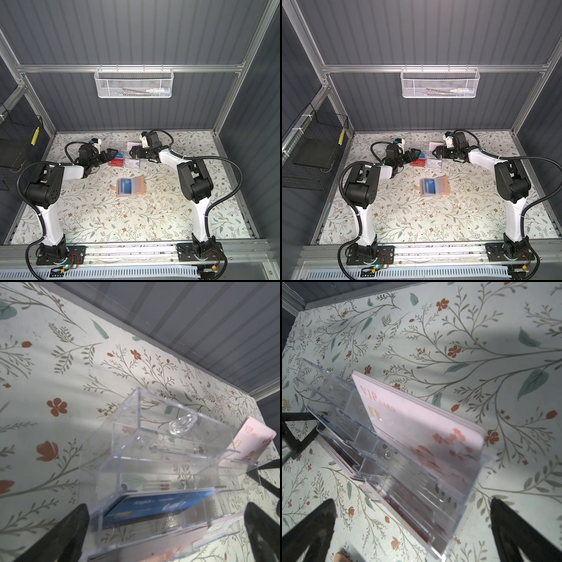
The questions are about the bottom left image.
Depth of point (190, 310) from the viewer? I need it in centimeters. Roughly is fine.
29
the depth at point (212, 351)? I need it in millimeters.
394
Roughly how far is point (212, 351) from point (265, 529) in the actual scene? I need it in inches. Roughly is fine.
17
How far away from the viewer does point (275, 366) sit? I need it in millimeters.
489
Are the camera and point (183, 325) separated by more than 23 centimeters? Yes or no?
yes
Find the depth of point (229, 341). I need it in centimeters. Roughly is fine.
37
